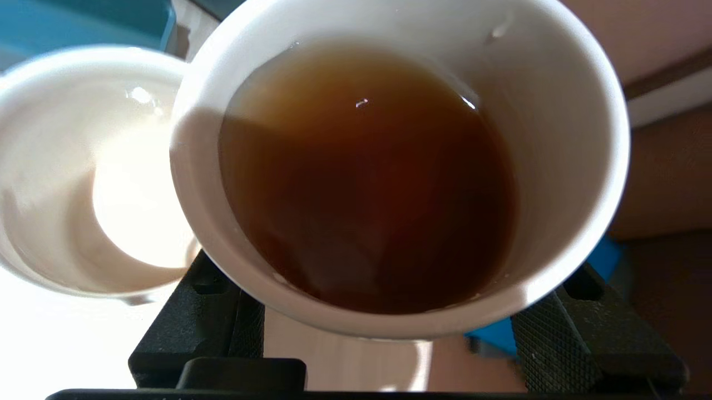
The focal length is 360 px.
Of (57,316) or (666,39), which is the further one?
(666,39)

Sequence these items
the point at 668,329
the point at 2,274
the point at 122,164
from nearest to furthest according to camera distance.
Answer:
the point at 2,274 < the point at 122,164 < the point at 668,329

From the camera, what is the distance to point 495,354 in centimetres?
60.2

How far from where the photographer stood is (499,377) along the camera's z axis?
0.623 m

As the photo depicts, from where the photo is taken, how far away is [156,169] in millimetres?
209

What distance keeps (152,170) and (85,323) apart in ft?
0.287

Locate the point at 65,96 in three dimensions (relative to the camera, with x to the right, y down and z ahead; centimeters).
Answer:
(-10.1, -3.7, 12.2)

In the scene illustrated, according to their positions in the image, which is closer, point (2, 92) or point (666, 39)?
point (2, 92)

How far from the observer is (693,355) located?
1.716 ft

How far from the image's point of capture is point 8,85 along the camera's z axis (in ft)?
0.367

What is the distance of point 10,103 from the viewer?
11.2 cm

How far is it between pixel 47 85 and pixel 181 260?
0.387ft

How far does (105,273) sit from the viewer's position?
0.622 ft

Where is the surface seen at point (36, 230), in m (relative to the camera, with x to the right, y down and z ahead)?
(-0.138, 0.011, 0.152)

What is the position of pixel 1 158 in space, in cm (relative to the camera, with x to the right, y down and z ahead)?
(-11.6, -1.5, 11.5)

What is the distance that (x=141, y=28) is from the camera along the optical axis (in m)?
0.218

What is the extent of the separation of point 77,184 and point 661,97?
52.2cm

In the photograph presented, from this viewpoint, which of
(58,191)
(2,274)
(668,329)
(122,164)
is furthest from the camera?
(668,329)

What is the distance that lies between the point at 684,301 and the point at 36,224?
29.81 inches

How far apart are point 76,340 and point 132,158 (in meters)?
0.098

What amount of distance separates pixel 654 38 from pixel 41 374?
0.541m

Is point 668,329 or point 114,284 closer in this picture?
point 114,284

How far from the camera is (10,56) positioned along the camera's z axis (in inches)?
7.17
